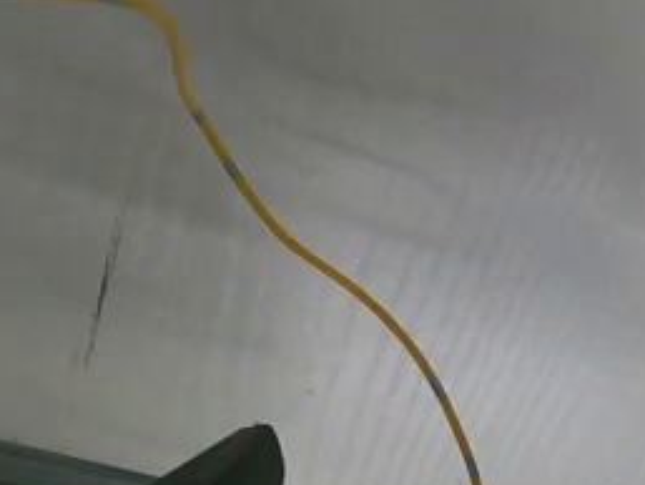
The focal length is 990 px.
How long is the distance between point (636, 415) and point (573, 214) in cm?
5.1

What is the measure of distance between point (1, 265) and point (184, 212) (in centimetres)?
3.7

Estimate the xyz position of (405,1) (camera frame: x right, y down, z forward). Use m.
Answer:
(0.012, -0.035, 0.149)

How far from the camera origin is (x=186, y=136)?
0.551 ft

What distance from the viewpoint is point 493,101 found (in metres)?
0.156

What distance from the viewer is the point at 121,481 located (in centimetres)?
22.0

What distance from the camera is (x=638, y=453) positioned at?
0.643 feet

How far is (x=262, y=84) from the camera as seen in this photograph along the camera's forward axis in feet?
0.526

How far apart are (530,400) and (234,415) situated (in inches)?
2.39

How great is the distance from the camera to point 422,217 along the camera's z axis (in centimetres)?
17.0

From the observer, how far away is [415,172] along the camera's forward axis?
165mm

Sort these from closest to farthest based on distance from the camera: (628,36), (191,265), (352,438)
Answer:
(628,36) → (191,265) → (352,438)

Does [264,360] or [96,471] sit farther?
[96,471]

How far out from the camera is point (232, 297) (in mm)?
186

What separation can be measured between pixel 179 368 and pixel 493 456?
66 millimetres

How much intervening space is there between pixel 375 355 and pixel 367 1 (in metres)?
0.070

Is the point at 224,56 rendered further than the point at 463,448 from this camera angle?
No

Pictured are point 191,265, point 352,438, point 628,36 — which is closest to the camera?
point 628,36

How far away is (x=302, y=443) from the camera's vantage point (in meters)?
0.207

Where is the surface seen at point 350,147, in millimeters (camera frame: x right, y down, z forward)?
(4, -15, 164)

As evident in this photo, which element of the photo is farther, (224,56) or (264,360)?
(264,360)

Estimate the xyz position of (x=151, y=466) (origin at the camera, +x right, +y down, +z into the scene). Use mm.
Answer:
(-37, 49, 218)
